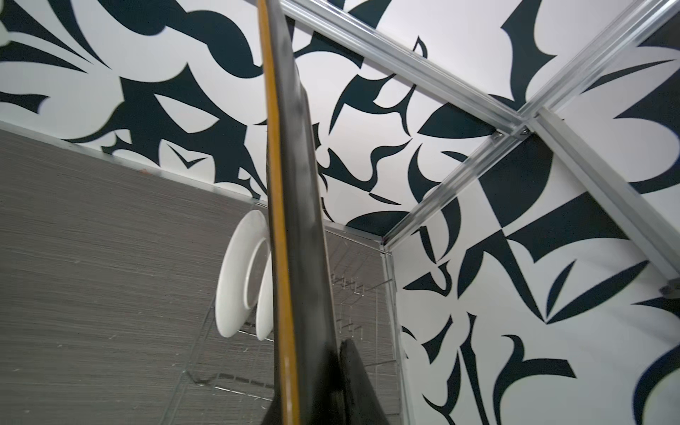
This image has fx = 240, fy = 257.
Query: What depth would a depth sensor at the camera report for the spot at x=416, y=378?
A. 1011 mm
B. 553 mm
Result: B
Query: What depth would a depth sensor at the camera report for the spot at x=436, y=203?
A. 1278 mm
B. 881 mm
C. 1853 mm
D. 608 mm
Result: D
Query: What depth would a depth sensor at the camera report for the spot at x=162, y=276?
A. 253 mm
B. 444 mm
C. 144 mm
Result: B
